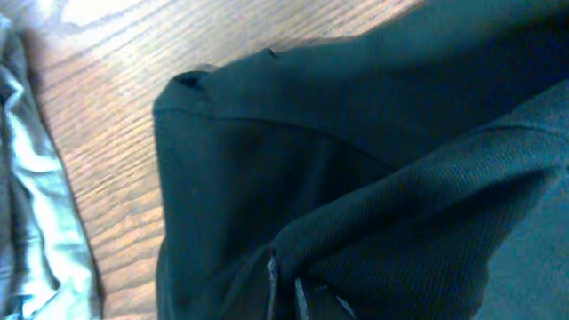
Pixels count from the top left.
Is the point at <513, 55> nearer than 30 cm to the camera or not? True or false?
true
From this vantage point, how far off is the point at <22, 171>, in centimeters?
Depth: 21.1 cm.
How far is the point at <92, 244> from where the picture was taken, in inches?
Close to 8.6 in.
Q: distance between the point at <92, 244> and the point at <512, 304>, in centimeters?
I'd say 27.5 cm.
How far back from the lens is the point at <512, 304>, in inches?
It's about 5.8 in away.
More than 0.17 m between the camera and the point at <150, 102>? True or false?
true
